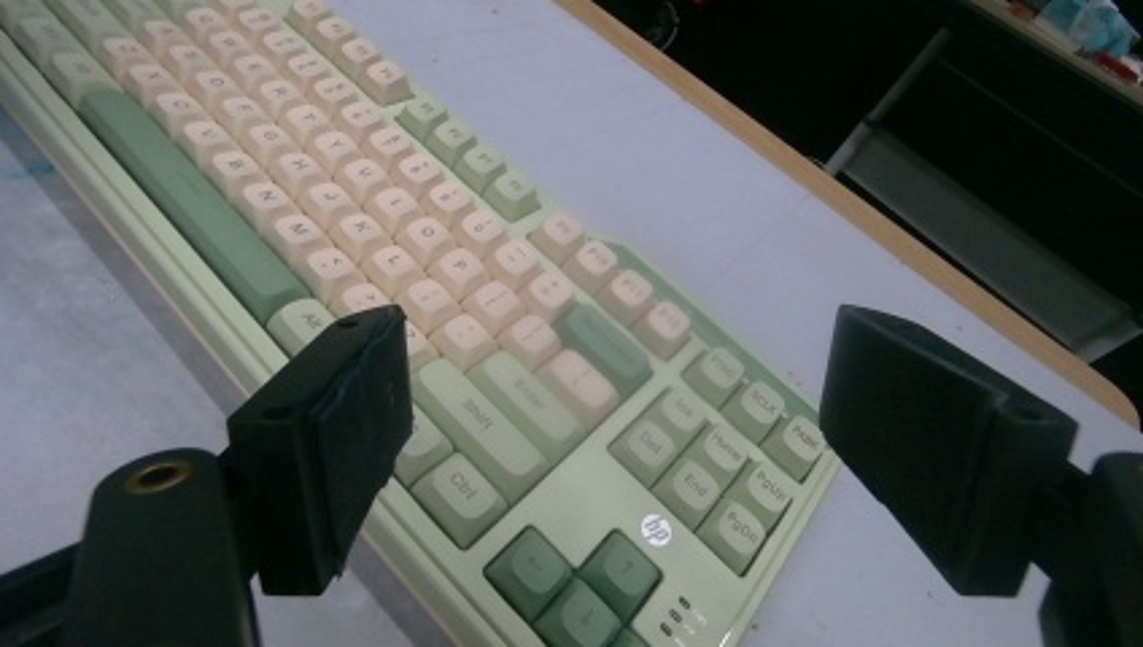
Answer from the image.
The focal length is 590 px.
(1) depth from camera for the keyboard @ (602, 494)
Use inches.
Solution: About 7.3 inches.
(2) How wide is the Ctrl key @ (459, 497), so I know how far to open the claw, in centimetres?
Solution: Close to 2.2 centimetres.
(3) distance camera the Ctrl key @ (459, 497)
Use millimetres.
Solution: About 163 millimetres from the camera.
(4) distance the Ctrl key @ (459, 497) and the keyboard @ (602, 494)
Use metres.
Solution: The distance is about 0.046 metres.
